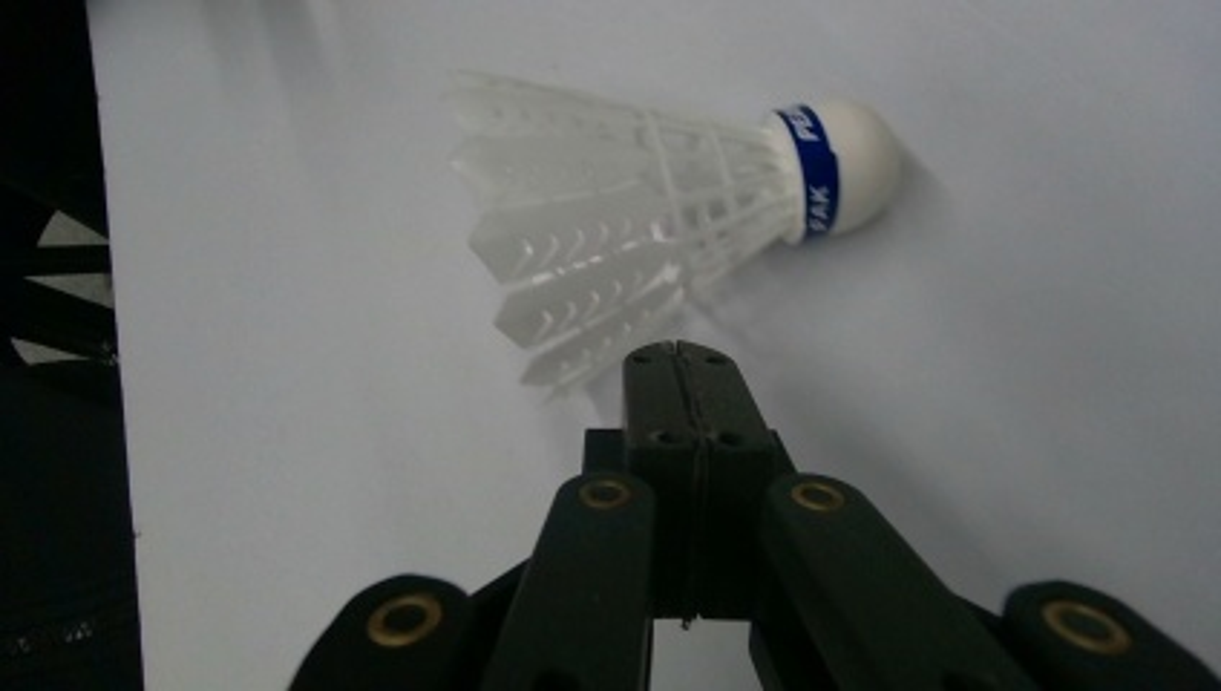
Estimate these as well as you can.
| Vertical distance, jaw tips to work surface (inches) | 0.8 |
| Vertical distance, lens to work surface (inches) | 4.9 |
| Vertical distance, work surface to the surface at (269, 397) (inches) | 0.0 |
